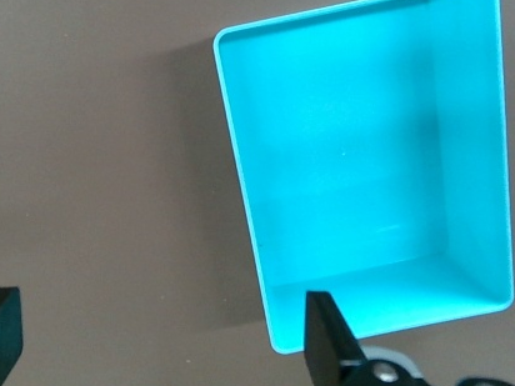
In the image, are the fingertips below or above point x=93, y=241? below
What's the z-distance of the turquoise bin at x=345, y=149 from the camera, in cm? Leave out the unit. 52.8
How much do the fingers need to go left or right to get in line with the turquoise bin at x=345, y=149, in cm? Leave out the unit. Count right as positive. 17.4
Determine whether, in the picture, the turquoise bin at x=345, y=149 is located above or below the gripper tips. above
